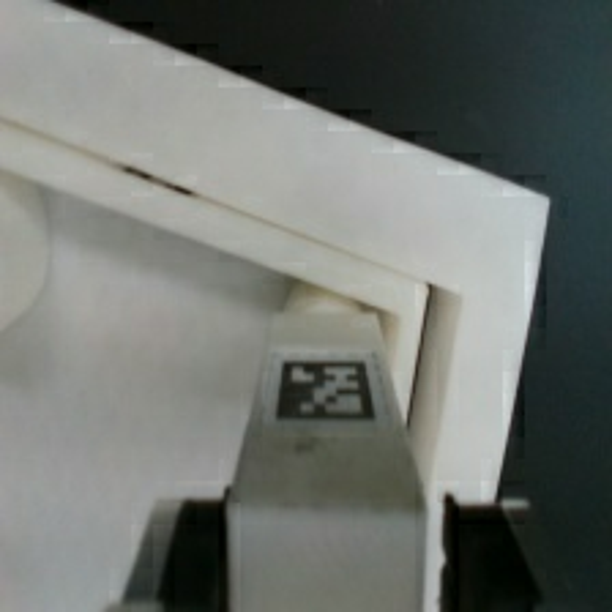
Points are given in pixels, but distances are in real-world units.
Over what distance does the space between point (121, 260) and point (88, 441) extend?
0.140 feet

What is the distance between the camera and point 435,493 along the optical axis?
13.3cm

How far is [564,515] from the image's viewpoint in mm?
164

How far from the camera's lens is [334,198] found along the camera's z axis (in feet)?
0.401

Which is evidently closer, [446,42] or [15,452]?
[446,42]

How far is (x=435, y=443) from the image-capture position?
0.132 metres

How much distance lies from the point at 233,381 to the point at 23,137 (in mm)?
78

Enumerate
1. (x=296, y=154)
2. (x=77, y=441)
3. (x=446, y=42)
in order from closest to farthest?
(x=296, y=154)
(x=446, y=42)
(x=77, y=441)

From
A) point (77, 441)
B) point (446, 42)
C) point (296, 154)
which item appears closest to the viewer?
point (296, 154)

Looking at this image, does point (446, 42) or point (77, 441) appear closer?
point (446, 42)

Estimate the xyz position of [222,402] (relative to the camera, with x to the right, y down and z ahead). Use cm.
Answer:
(-3.3, 2.1, 16.1)

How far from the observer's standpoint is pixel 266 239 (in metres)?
0.125

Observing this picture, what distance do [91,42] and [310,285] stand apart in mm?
71

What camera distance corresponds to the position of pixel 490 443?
13.1 cm

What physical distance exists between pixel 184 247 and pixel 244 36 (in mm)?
46

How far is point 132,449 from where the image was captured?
165mm

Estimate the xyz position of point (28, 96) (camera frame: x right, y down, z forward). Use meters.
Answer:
(-0.079, -0.032, 0.120)

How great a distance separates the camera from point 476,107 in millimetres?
145

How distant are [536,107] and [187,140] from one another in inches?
4.47

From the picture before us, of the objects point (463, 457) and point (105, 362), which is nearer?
point (463, 457)

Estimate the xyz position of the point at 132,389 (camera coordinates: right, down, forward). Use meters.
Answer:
(-0.066, 0.018, 0.161)

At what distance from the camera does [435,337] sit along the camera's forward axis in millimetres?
131
